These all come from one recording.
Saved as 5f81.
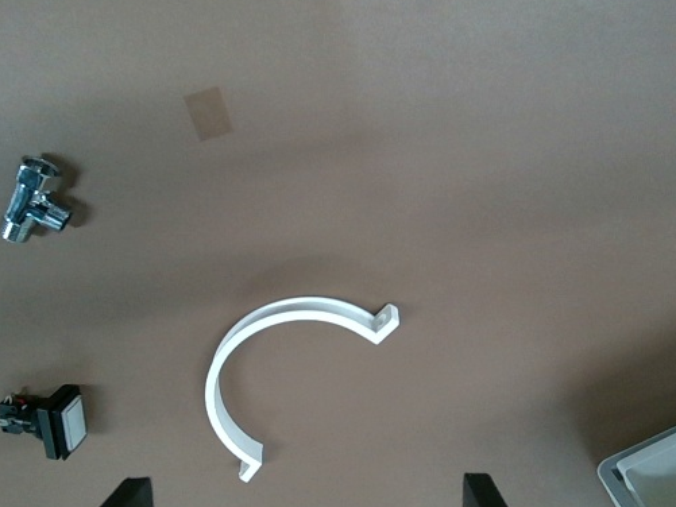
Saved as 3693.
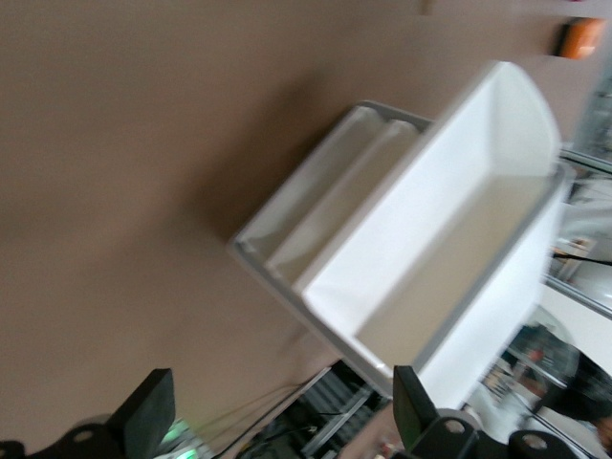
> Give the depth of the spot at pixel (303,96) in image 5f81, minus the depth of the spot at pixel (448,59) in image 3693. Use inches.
-11.2
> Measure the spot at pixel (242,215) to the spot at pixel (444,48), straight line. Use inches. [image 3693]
17.2
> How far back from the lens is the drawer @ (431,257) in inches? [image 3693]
16.6
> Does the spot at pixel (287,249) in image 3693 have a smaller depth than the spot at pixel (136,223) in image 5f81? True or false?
false
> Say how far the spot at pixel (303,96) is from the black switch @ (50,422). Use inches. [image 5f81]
12.1
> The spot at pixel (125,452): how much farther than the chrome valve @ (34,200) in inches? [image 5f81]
3.8
